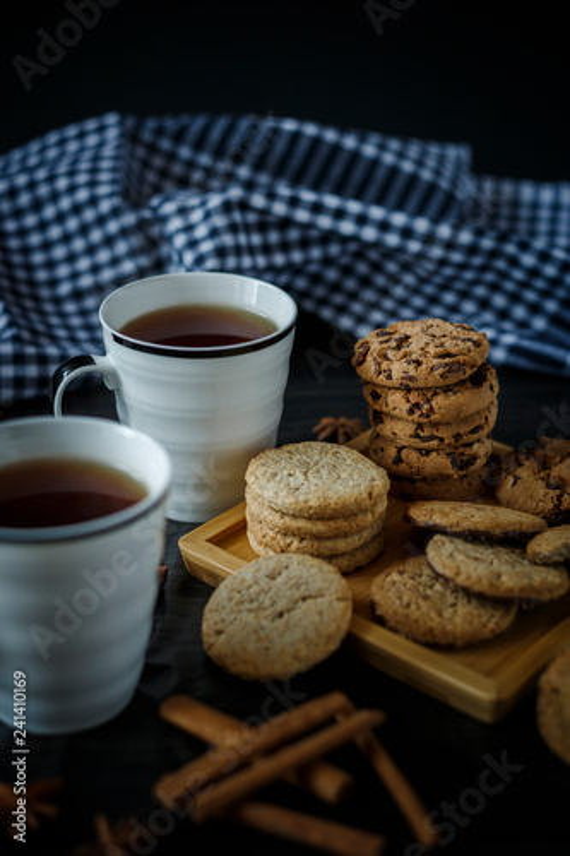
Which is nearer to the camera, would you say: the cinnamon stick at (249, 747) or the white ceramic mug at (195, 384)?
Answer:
The cinnamon stick, by the look of it.
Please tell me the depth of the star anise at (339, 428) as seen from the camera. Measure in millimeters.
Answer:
Close to 700 millimeters.
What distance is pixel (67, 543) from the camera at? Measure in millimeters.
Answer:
Somewhere near 468 millimeters.
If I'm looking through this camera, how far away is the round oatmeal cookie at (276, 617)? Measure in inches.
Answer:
Around 21 inches.
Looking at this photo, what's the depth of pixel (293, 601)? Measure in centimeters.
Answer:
Close to 54 centimeters.
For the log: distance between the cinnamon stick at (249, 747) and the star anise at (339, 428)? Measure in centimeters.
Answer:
24 centimeters or so.
